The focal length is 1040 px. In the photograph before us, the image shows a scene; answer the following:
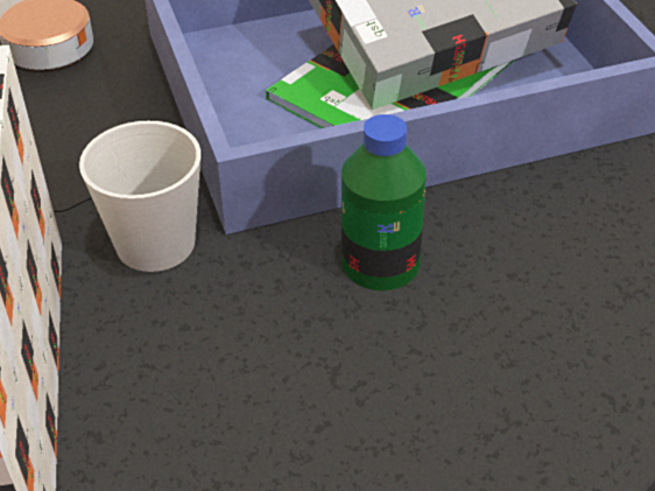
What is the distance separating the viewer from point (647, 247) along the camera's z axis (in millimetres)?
815

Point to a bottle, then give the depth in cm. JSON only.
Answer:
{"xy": [382, 208], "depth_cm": 72.6}

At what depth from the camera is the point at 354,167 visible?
2.390 ft

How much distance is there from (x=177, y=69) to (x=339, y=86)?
0.151 m

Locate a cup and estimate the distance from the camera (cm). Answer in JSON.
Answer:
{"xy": [143, 169], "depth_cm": 81.6}

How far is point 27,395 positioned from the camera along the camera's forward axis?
61.5 centimetres

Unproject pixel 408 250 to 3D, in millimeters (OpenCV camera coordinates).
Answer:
(60, 3, 765)

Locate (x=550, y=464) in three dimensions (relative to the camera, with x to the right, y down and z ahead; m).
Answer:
(0.145, 0.143, 0.676)

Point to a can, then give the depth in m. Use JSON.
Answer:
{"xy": [46, 33], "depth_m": 0.974}

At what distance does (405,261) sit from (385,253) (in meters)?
0.021

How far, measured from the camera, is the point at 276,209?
829mm

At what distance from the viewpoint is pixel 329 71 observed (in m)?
0.960

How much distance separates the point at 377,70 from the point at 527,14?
151 mm

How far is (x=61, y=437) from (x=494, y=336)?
0.309 m

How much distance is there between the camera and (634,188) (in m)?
0.865

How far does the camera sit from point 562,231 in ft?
2.721

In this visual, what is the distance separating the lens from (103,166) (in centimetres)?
79.1
